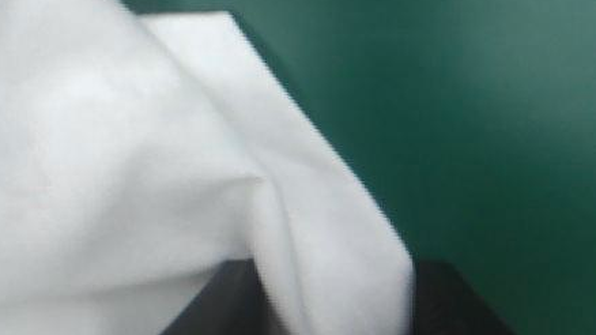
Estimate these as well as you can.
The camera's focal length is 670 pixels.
[request] The T-shirt at pixel x=60, y=179 on the left side of the tool? Yes or no?
[reply] Yes
[request] In the wrist cam view, is the T-shirt at pixel x=60, y=179 up or down from where the gripper points, and by how much?
[reply] Up 2.7 centimeters
